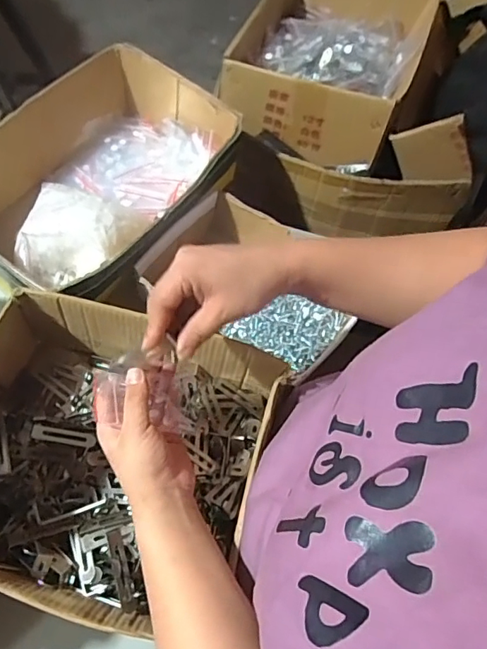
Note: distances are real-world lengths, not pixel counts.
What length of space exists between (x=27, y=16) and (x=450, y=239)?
1.865m

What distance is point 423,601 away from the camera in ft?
0.720

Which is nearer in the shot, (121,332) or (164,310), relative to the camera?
(164,310)

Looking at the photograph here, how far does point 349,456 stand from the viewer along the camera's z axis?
0.302m

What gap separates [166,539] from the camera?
1.206ft

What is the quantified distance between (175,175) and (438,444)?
1.850ft

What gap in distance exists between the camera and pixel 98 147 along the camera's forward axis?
73.7 cm

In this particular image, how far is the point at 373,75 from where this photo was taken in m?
0.817

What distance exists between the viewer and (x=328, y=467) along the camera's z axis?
12.09 inches

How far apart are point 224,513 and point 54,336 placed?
0.297 meters

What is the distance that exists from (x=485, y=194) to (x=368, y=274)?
411 millimetres

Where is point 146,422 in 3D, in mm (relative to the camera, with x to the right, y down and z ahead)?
(-81, 82, 403)

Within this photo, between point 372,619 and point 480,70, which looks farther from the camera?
point 480,70

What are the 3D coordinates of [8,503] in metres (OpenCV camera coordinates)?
(-0.239, 0.182, 0.469)

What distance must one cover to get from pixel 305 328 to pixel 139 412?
295 millimetres

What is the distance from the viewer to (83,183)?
2.323ft

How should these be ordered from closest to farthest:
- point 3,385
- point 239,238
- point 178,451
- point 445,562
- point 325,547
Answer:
point 445,562 < point 325,547 < point 178,451 < point 3,385 < point 239,238

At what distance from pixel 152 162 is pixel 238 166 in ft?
0.406

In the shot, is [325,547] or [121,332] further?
[121,332]

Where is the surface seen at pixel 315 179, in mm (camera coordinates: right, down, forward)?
(94, -197, 748)

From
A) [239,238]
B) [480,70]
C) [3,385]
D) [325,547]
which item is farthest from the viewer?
[480,70]

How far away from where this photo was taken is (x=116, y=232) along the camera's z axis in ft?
2.033

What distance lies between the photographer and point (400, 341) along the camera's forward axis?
32.5cm
